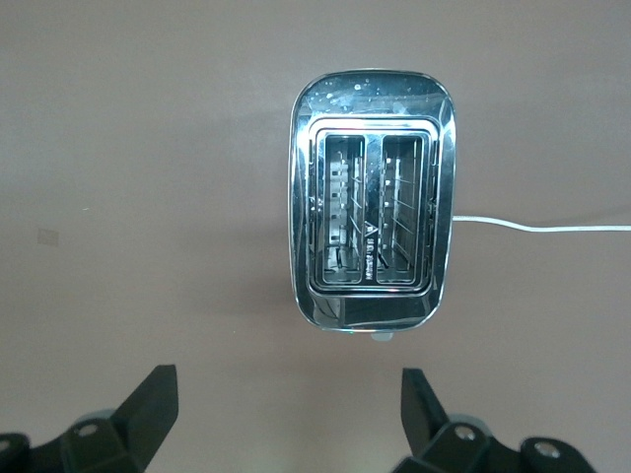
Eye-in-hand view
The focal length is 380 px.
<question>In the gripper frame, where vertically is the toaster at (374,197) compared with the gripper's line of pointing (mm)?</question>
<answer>Up: 75mm.</answer>
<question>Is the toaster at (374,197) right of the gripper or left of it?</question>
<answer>Right.</answer>
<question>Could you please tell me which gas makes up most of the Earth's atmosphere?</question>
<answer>Nitrogen makes up most of the Earth's atmosphere.</answer>
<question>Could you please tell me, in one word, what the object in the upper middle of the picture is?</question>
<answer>Toaster</answer>
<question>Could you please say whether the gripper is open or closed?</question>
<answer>The gripper is open.</answer>
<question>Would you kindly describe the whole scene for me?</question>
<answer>A shiny, two-slot toaster is seen from above on a plain, beige-grey surface, with a white cord running off to the right. Two black gripper fingers reach in from the bottom edge of the picture.</answer>
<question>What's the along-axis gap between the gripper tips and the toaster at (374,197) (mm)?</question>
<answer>205mm.</answer>
